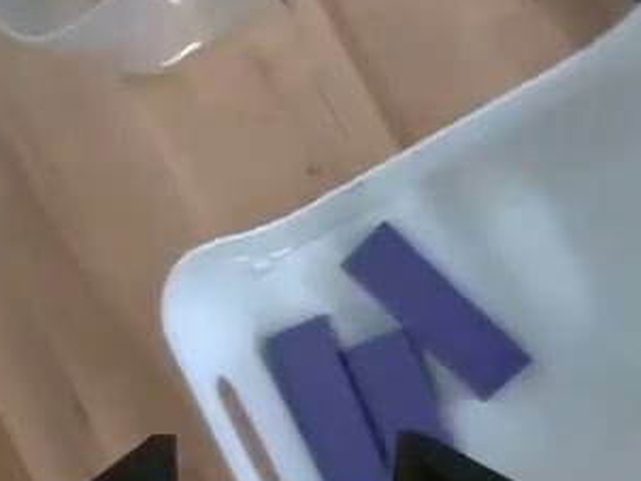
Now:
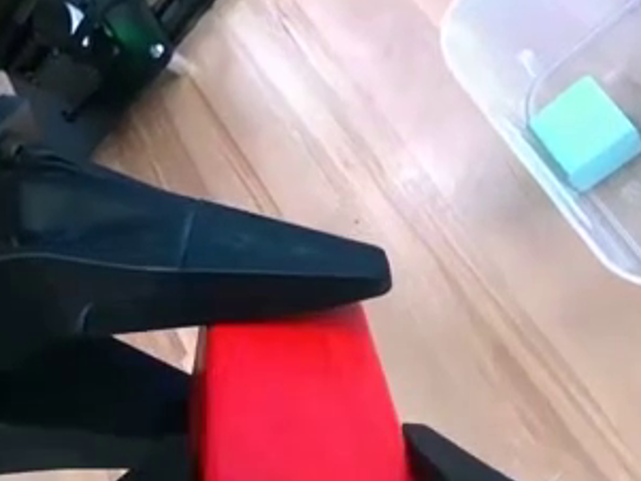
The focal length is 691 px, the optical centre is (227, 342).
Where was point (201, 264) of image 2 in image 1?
out of view
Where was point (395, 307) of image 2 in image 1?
out of view
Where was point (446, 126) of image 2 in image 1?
out of view
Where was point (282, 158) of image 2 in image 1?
out of view
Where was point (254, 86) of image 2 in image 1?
out of view
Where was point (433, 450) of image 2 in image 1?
on the gripper
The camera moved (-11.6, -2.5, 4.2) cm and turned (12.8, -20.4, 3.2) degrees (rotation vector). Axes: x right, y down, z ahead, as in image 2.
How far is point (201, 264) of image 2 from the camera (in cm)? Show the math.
Same point in image 1: out of view, so can't triangulate
Depth by eye ≈ 10.9 cm
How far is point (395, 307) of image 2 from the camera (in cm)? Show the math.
Same point in image 1: out of view, so can't triangulate
Depth by eye ≈ 34.3 cm
